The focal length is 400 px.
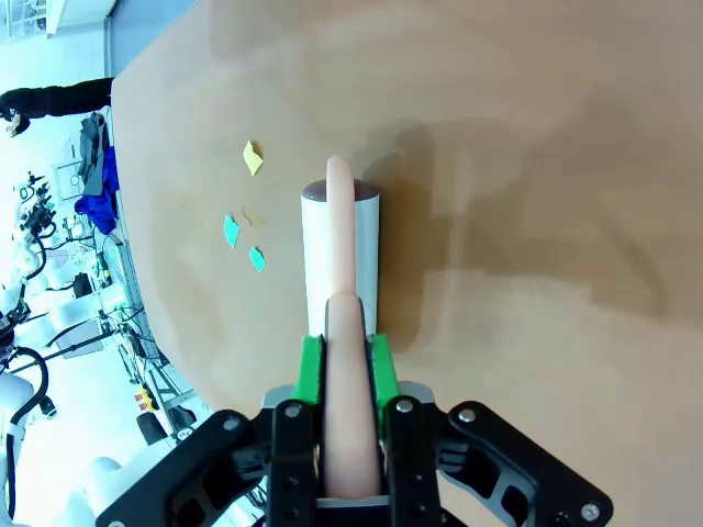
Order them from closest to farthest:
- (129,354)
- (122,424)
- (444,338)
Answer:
1. (444,338)
2. (129,354)
3. (122,424)

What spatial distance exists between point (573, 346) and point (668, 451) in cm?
7.1

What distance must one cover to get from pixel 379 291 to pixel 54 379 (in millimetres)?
3908

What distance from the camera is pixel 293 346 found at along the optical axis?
1.073 ft

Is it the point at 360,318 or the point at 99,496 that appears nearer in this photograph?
the point at 360,318

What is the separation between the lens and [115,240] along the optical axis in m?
1.57

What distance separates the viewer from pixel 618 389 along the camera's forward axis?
0.14 meters

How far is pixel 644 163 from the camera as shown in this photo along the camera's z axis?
11.0 cm

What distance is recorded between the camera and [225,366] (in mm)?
484

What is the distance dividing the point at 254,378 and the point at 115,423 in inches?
134.48

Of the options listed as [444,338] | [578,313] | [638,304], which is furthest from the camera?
[444,338]

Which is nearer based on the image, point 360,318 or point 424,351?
point 360,318

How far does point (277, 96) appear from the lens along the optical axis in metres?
0.25

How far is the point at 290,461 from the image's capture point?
3.60 inches

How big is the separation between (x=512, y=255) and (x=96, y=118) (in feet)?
6.07

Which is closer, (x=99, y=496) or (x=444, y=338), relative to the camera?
(x=444, y=338)

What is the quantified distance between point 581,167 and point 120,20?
16.196 ft

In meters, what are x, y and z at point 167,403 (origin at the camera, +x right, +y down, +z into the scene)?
(-0.976, 0.704, 1.864)

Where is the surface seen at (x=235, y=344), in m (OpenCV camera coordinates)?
(-0.131, 0.083, 0.429)

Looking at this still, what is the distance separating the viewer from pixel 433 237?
0.19 meters

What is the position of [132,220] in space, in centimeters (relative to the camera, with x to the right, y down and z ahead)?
(-42.6, -9.7, 68.6)

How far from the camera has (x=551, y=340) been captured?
15.8 centimetres

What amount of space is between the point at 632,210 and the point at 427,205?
0.317 feet
